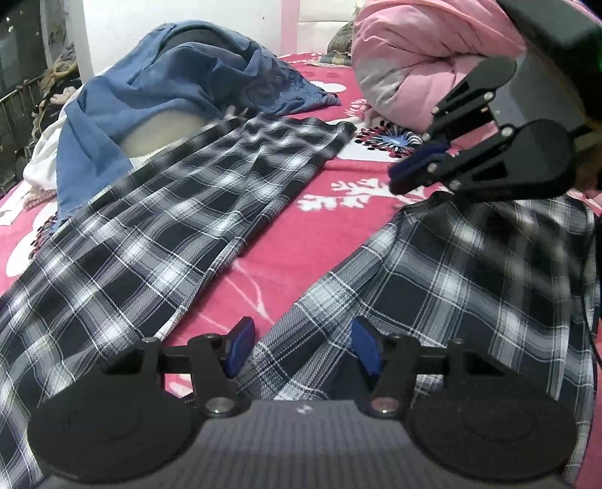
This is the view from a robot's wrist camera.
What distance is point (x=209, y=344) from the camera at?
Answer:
9.4 centimeters
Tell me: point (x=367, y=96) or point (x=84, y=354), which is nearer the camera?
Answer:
point (x=84, y=354)
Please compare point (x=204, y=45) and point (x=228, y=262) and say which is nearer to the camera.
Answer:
point (x=228, y=262)
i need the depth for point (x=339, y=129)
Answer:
39.6 centimeters
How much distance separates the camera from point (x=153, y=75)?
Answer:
32.4 centimeters
